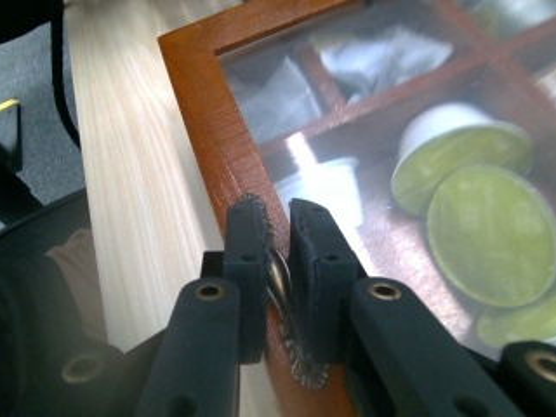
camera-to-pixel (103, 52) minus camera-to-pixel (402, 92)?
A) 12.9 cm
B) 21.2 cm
A
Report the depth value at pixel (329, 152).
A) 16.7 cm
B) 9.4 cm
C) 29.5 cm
A
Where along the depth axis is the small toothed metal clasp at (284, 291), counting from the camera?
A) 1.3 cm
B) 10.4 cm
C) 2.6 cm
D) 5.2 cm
B
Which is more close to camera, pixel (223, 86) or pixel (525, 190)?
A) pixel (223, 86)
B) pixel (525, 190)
B
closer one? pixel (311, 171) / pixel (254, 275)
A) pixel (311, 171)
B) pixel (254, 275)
B
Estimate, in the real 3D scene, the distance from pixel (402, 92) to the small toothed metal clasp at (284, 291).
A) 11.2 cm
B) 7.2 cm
A
